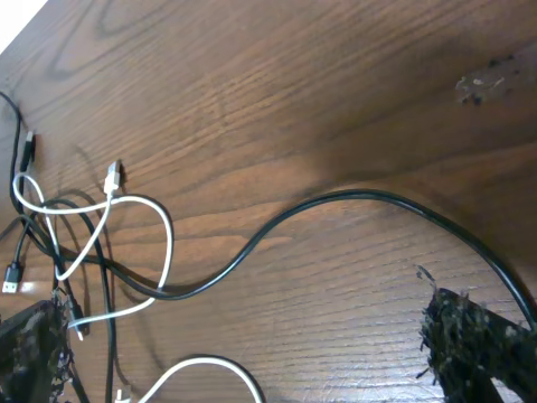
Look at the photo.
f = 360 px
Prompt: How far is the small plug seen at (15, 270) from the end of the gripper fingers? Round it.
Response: I'd put it at 36 centimetres.

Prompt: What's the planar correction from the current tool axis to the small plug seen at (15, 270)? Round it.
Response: Shift 23 centimetres to the left and 15 centimetres down.

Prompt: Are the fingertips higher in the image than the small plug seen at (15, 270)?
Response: No.

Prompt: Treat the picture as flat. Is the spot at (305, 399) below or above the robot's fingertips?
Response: In the picture, the spot at (305, 399) is below the robot's fingertips.

